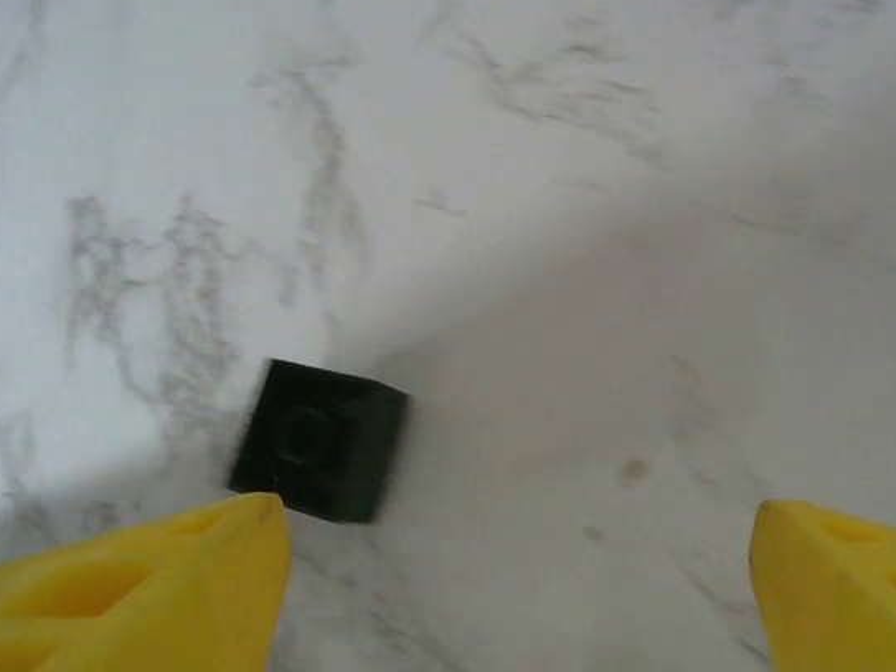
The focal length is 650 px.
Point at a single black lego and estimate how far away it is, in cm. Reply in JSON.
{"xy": [320, 440], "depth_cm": 14.6}
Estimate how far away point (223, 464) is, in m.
0.18
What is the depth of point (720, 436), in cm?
14.2
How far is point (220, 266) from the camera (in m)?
0.21
